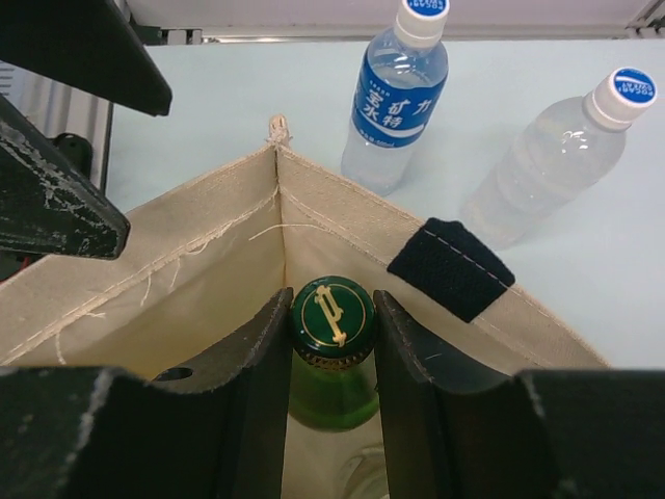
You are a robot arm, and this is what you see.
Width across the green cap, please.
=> ~23mm
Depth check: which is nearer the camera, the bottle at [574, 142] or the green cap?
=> the green cap
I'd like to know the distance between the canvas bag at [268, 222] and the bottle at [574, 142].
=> ~213mm
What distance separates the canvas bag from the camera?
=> ~181mm
